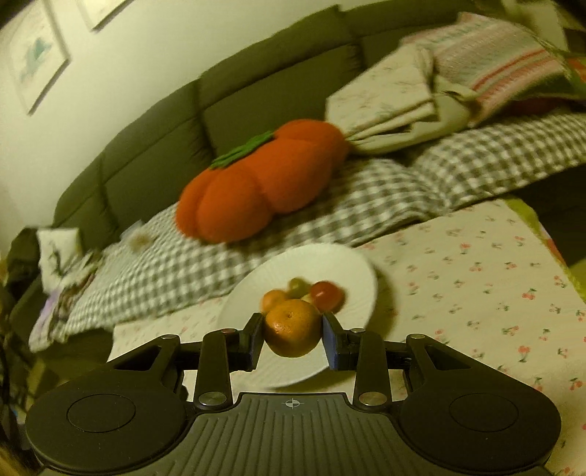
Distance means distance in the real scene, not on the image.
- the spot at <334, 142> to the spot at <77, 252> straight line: 127.0 cm
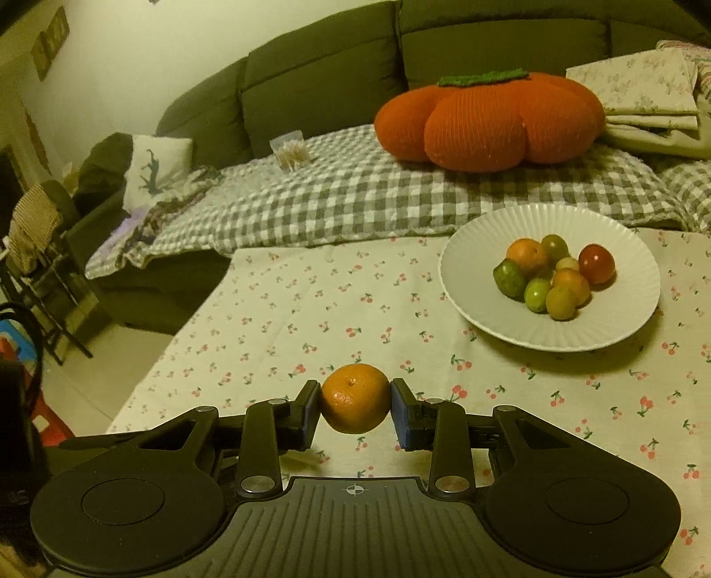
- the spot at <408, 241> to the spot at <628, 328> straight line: 28.2 cm
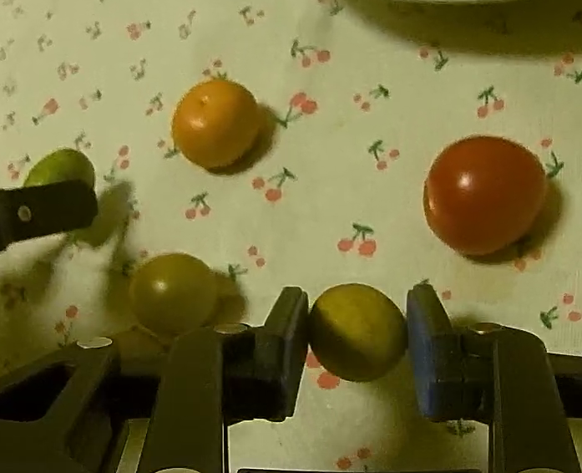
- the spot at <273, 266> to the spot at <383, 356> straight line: 9.6 cm
